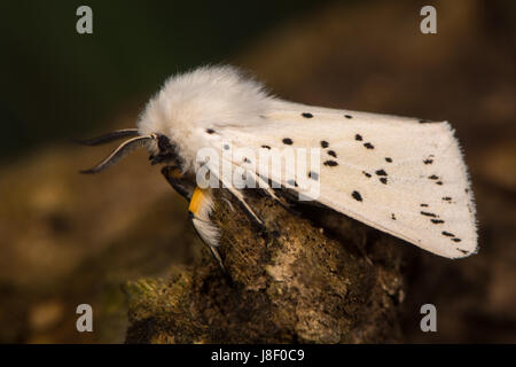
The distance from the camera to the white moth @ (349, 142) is 40 mm.
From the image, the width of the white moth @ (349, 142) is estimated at 11 mm.
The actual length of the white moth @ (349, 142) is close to 23 mm.
